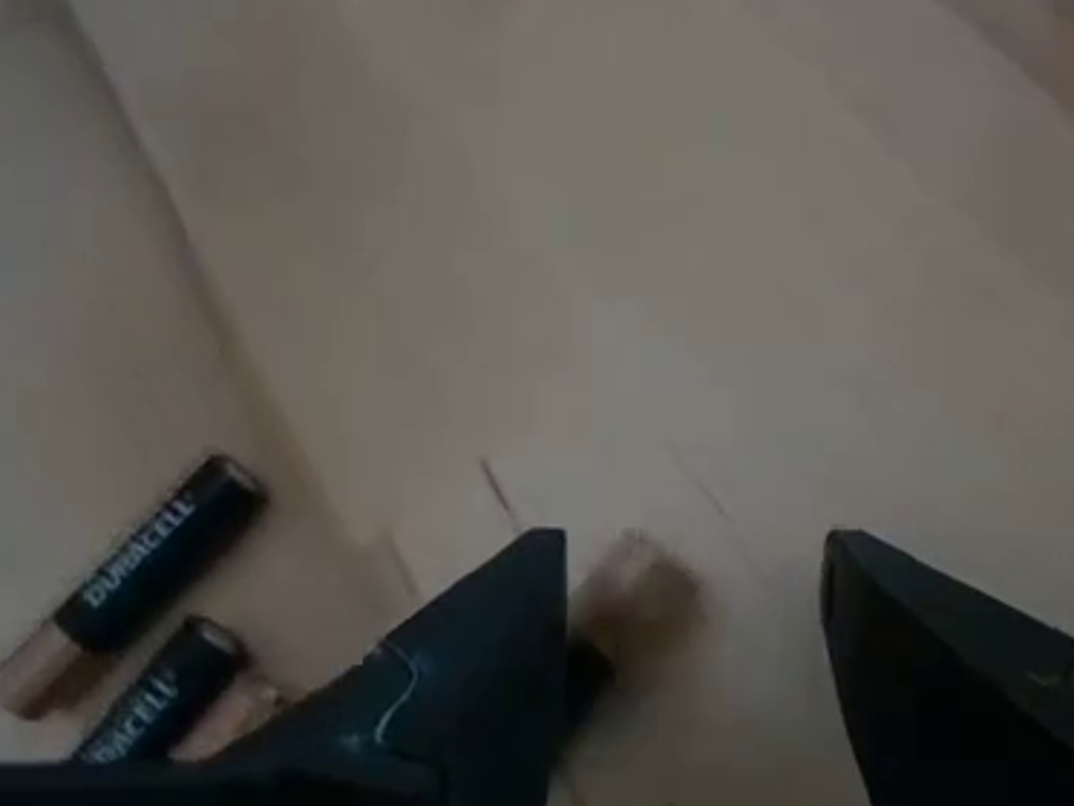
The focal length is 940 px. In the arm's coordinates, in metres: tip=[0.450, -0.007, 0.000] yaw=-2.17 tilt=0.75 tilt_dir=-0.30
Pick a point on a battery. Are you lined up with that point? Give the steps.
Battery: at (200, 660)
Where the gripper would land if lowered vertically: (702, 577)
Gap right in the picture ≈ -0.065 m
Gap up in the picture ≈ -0.010 m
Picture right, in the arm's axes = (cos(yaw), sin(yaw)) = (cos(-2.17), sin(-2.17)) = (-0.564, -0.826)
Picture up, in the arm's axes = (-sin(yaw), cos(yaw)) = (0.826, -0.564)
Move = gap right · picture right + gap up · picture up = -0.065 · (-0.564, -0.826) + (-0.010) · (0.826, -0.564) = (0.028, 0.059) m
Goal = tip + move = (0.450, -0.007) + (0.028, 0.059) = (0.478, 0.052) m
Distance to move = √(0.028² + 0.059²) = 0.065 m
Lined up (within 0.02 m)? 0.065 ≥ 0.02, so no
